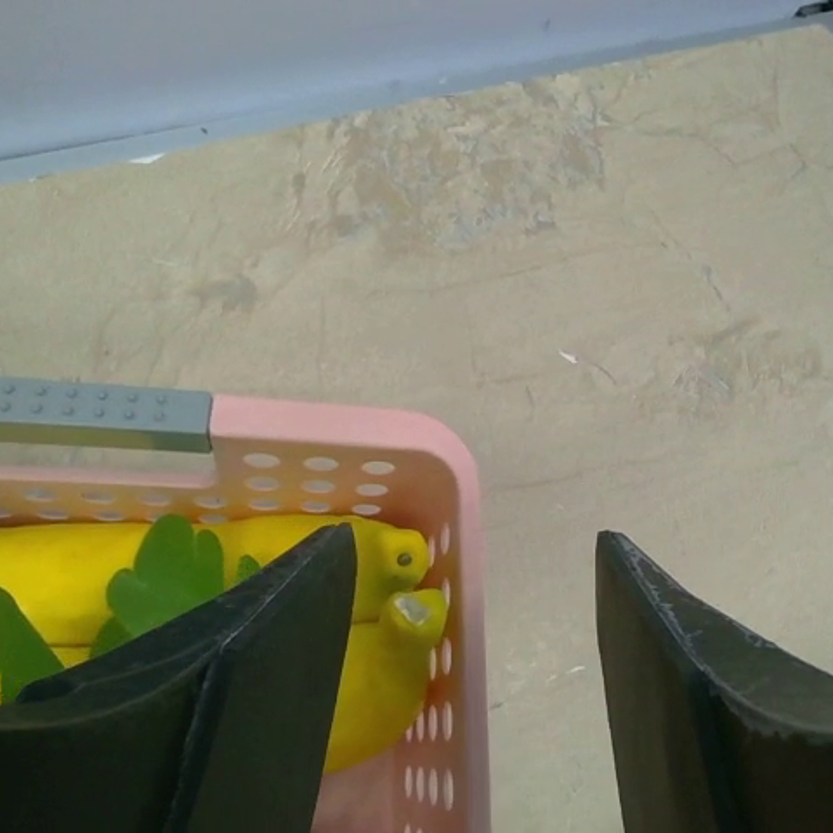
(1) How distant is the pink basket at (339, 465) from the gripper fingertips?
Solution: About 0.061m
